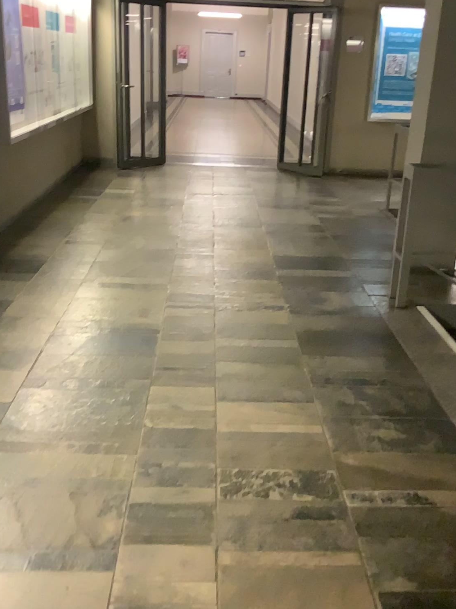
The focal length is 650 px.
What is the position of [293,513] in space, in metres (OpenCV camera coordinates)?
(0.23, 0.72, 2.28)

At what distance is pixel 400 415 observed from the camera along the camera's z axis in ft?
9.64

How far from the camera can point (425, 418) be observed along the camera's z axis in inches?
115

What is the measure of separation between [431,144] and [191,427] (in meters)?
2.92

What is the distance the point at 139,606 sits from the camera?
6.19 feet

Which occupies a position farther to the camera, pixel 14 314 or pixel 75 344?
pixel 14 314

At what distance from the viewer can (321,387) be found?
10.3 feet

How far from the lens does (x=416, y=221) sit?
4.64 metres

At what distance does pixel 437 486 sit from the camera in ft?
8.05

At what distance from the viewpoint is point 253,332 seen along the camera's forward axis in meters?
3.72

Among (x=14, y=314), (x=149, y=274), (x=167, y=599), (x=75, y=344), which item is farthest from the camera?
(x=149, y=274)

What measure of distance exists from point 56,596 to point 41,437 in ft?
2.78

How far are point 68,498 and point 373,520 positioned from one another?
105 centimetres

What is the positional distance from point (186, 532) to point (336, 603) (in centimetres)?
53

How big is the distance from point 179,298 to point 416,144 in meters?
2.03

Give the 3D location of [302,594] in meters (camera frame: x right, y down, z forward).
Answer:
(0.22, 0.84, 1.96)

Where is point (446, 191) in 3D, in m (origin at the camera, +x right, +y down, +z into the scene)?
(1.57, -0.81, 4.59)

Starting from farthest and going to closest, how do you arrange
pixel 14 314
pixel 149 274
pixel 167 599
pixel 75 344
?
1. pixel 149 274
2. pixel 14 314
3. pixel 75 344
4. pixel 167 599

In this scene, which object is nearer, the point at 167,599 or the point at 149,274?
the point at 167,599

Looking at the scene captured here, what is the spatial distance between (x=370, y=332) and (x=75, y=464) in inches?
77.6

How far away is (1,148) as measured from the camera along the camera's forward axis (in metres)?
4.89

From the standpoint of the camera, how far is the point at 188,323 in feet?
12.5
